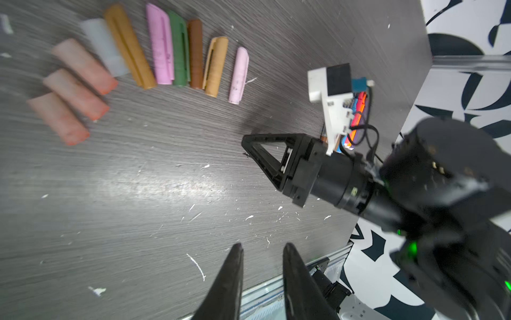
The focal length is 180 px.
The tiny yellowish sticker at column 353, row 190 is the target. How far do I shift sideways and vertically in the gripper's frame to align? To line the gripper up with the tiny yellowish sticker at column 353, row 190 in its own frame, it should move 98 millimeters to the right and 29 millimeters down.
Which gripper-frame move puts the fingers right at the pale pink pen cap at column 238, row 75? Travel 25 millimeters to the left, 70 millimeters up and 165 millimeters forward.
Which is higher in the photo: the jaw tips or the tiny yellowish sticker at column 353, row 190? In the photo, the tiny yellowish sticker at column 353, row 190 appears higher than the jaw tips.
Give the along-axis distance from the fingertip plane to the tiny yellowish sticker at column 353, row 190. 88 millimeters from the fingertips.
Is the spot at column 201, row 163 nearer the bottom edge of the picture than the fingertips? No.
